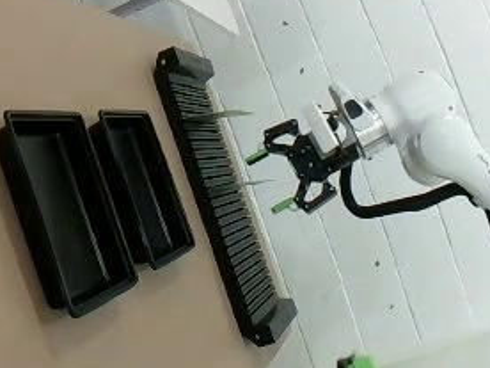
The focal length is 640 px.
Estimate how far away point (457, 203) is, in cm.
195.6
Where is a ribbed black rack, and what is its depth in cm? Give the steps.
Position in the image: (181, 73)
Endpoints: (174, 49), (274, 339)
Apparent size = √((274 - 174)² + (339 - 49)²) = 307 px
Physical size ≈ 47.7 cm
Depth = focal length × physical size / apparent size = 640 × 47.7 / 307 = 99.4 cm
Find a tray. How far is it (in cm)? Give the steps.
Position in the image: (61, 198)
Endpoints: (32, 113), (98, 306)
Apparent size = √((98 - 32)² + (306 - 113)²) = 204 px
Physical size ≈ 18.9 cm
Depth = focal length × physical size / apparent size = 640 × 18.9 / 204 = 59.3 cm
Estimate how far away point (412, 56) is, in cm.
199.3
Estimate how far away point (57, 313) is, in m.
0.560
